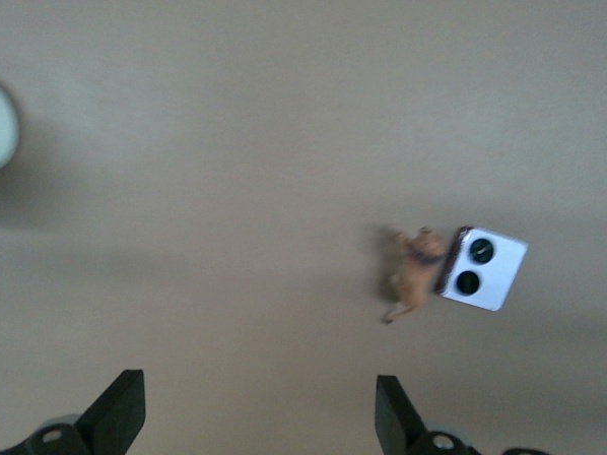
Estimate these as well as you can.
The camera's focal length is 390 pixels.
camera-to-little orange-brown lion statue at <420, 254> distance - 39.8 centimeters
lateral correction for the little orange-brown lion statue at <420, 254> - Right
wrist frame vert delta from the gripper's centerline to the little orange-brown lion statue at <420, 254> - 3.5 centimeters up
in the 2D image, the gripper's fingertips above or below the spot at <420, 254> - Below
